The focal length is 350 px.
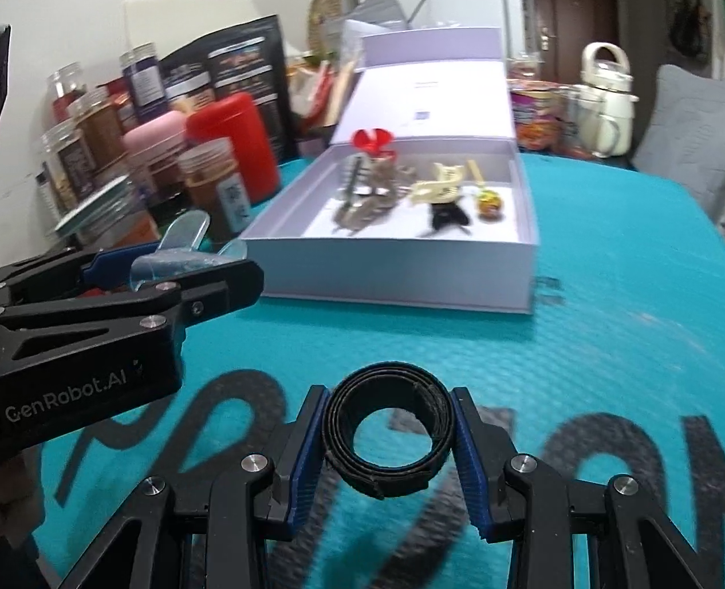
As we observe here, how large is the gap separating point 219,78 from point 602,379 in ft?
1.931

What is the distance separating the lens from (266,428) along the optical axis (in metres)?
0.200

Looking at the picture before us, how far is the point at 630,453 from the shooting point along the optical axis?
0.137 m

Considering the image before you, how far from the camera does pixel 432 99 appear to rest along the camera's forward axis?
0.410m

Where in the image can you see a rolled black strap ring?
[391,430]

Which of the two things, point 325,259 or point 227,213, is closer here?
point 325,259

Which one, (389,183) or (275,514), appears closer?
(275,514)

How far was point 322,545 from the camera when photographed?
14.1 cm

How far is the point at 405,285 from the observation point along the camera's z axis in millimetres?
247

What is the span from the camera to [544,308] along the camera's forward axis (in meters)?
0.230

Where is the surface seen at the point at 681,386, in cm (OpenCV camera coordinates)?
(20.6, 5.9, 15.4)

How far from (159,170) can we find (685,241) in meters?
0.639

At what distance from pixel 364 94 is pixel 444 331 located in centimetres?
39.5

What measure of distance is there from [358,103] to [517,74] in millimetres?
508

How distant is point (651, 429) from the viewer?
5.58 inches

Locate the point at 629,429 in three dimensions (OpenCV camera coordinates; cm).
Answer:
(15.1, 7.7, 14.8)

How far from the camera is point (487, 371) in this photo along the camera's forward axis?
202mm

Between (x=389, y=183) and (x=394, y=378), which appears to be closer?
(x=394, y=378)
